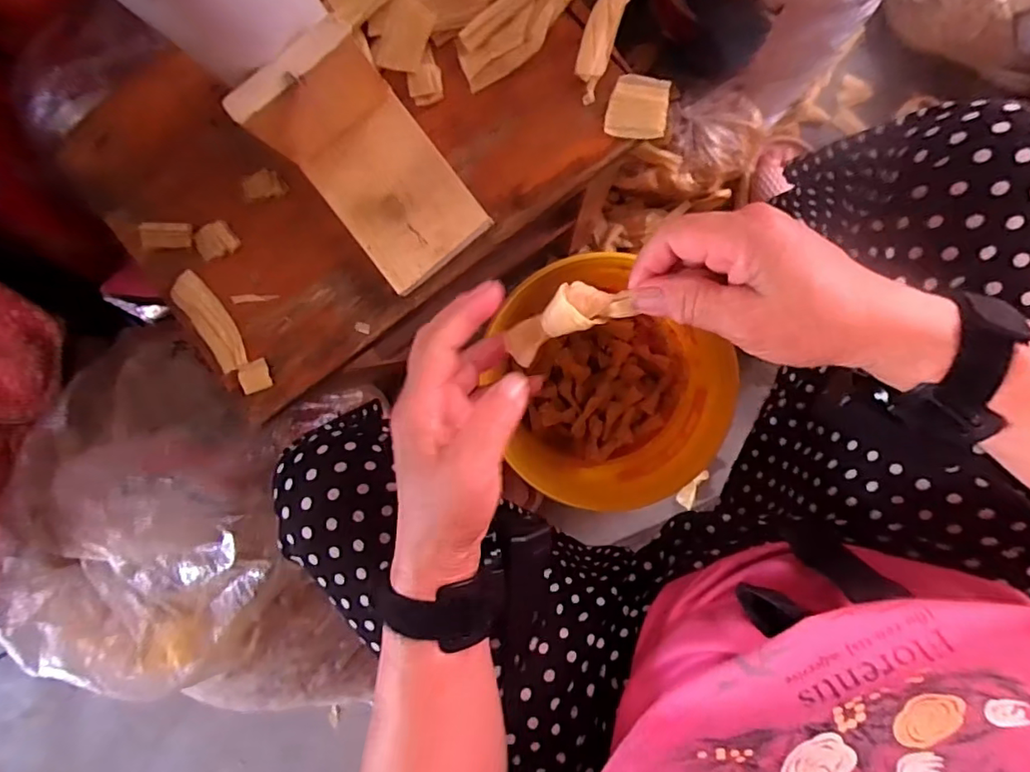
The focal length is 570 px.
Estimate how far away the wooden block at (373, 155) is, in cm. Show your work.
Edges: (279, 55), (443, 266)
True size ≈ 15.9 cm
Size in pixels = √((443 - 279)² + (266 - 55)²) = 267 px
Distance from the camera = focal length · true size / size in pixels = 570 · 15.9 / 267 = 33.9 cm
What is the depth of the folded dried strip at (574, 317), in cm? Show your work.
Edges: (505, 349), (626, 291)
True size ≈ 7.1 cm
Size in pixels = √((626 - 505)² + (349 - 291)²) = 134 px
Distance from the camera = focal length · true size / size in pixels = 570 · 7.1 / 134 = 30.2 cm
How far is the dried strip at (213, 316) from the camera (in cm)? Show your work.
Edges: (179, 275), (243, 366)
True size ≈ 7.6 cm
Size in pixels = √((243 - 179)² + (366 - 275)²) = 111 px
Distance from the camera = focal length · true size / size in pixels = 570 · 7.6 / 111 = 39.0 cm
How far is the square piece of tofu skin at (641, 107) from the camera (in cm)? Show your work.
Edges: (606, 106), (669, 106)
True size ≈ 3.9 cm
Size in pixels = 669 - 606 = 63 px
Distance from the camera = focal length · true size / size in pixels = 570 · 3.9 / 63 = 35.3 cm
